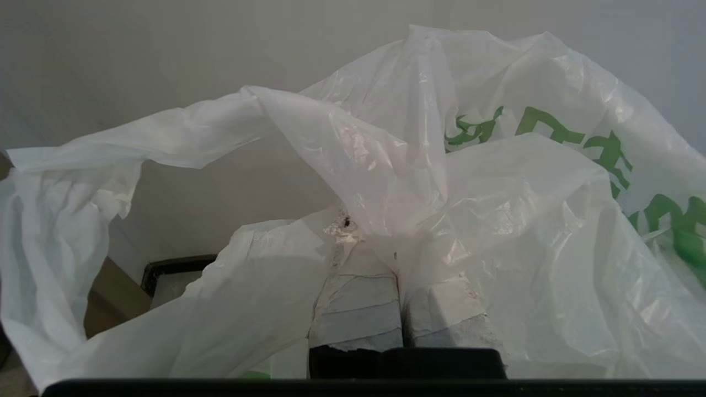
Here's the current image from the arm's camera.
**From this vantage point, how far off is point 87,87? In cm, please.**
52.3cm

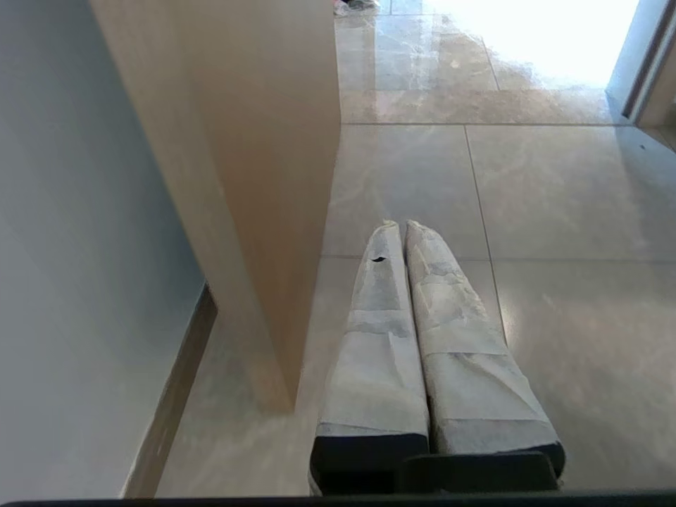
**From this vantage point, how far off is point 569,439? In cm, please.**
74.5cm

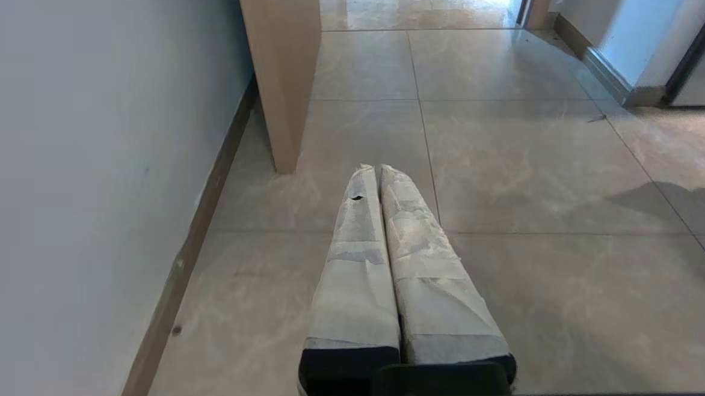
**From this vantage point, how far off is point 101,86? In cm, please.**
60.3cm

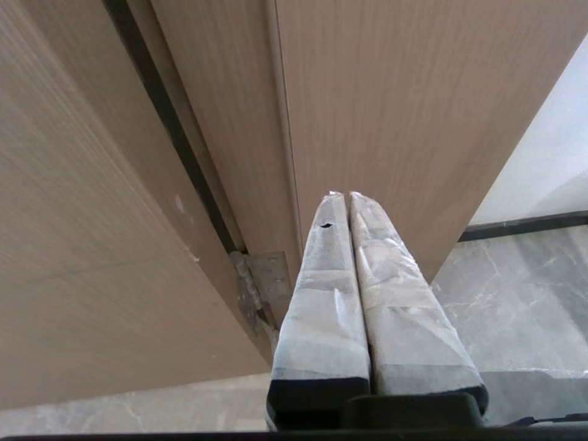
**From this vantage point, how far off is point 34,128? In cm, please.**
18.0cm

